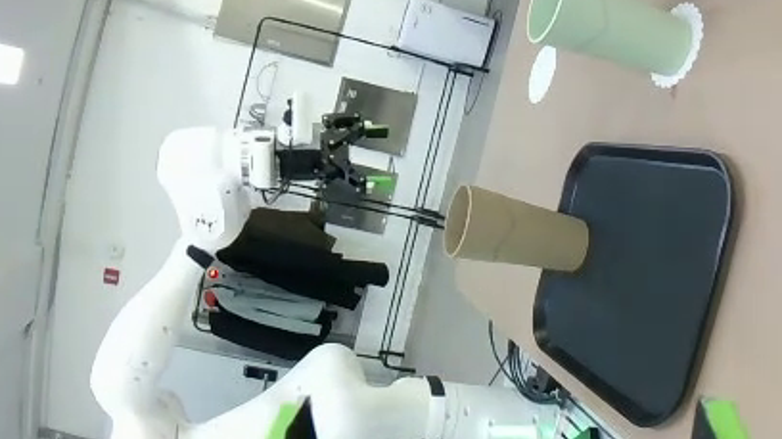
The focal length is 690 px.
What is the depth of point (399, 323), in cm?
480.1
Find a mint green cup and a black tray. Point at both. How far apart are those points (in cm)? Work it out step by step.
Mint green cup: at (575, 14), depth ≈ 64.0 cm
Black tray: at (623, 321), depth ≈ 69.8 cm
Offset in the image plane ≈ 31.0 cm
Depth offset = 69.8 - 64.0 = 5.8 cm
Distance = sqrt(offset in the image plane^2 + depth offset^2) = sqrt(31.0^2 + 5.8^2) = 31.5 cm
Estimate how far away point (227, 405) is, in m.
4.174
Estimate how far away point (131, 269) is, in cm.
433.5
